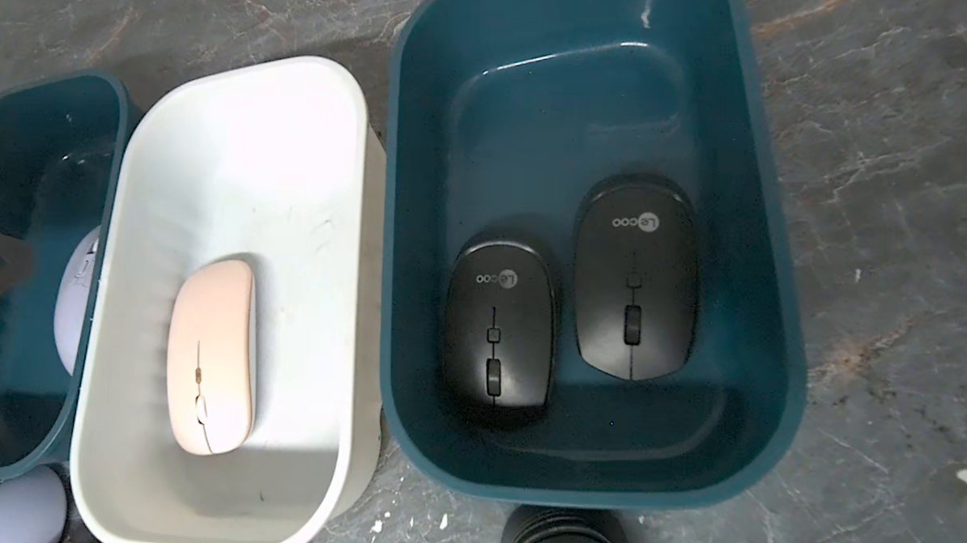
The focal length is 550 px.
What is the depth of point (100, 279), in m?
0.31
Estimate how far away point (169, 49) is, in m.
0.44
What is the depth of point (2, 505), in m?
0.34
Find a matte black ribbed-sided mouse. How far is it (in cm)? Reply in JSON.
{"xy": [499, 312], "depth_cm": 26.6}
